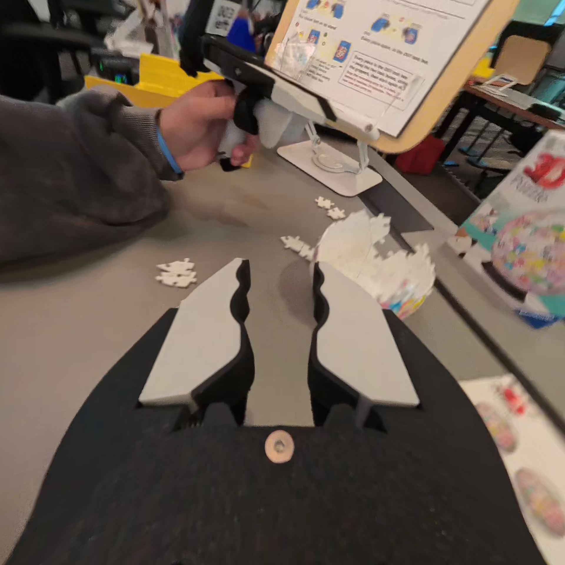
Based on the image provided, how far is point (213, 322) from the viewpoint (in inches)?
3.34

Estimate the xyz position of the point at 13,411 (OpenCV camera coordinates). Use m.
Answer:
(-0.216, 0.103, 0.190)

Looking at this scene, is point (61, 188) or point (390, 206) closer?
point (61, 188)

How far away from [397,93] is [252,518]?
0.50 m

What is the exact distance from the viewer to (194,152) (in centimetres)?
29.7

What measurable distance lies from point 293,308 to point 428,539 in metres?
0.26

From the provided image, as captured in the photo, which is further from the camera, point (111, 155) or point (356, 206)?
point (356, 206)

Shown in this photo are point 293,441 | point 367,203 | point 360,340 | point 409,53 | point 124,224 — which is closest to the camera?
point 293,441

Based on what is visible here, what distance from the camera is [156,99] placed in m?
0.40

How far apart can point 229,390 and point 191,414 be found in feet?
0.04

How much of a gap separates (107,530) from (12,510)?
22.4 cm

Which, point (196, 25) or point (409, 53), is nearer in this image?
point (196, 25)

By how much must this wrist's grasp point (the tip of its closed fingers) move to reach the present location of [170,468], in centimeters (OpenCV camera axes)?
(-2.1, 4.6, -9.7)

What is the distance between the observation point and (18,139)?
8.77 inches

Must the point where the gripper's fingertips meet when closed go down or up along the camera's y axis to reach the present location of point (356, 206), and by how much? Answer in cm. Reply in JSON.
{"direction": "up", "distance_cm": 14.2}

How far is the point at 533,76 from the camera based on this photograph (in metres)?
1.76

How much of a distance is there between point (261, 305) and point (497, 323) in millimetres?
342

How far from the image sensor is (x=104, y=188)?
0.28 meters

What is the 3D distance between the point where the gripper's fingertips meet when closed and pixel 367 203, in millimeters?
420

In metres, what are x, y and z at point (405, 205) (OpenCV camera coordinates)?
(0.267, -0.166, 0.512)

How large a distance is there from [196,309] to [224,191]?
38.9cm

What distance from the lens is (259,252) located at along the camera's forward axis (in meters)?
0.35

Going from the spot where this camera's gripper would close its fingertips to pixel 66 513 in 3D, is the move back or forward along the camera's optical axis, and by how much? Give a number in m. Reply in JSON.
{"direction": "back", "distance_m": 0.100}

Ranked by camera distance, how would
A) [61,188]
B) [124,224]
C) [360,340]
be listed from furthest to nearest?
1. [124,224]
2. [61,188]
3. [360,340]

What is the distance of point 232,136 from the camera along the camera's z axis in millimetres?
292

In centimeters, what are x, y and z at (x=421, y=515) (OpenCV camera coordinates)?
(2.4, 4.0, 4.1)

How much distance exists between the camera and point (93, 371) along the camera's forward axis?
217 mm
